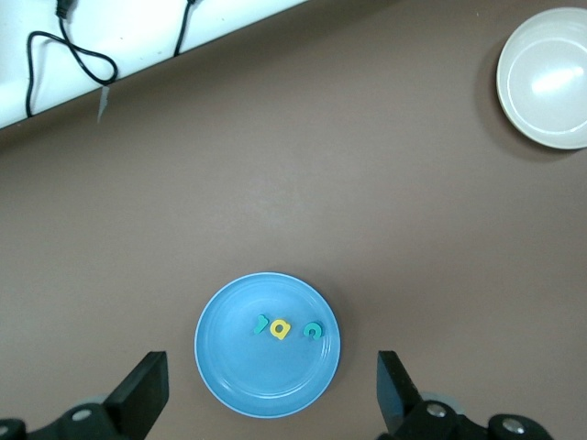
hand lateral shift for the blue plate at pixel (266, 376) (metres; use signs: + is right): -0.03
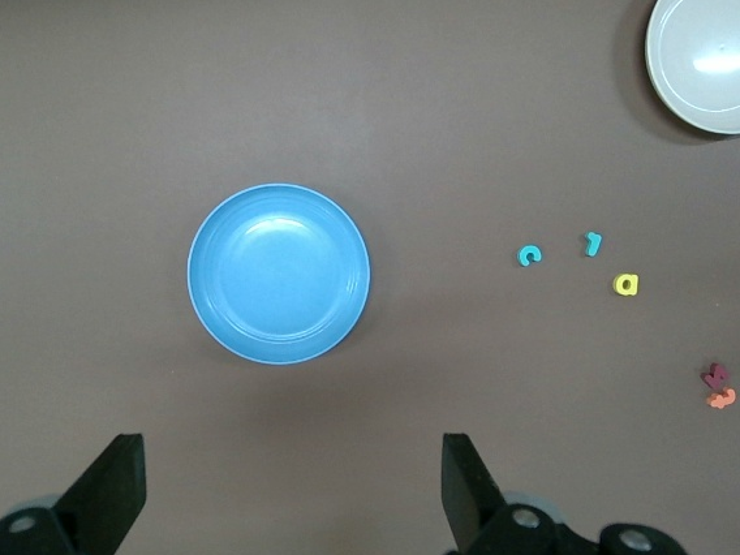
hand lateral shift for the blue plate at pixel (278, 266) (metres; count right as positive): -0.05
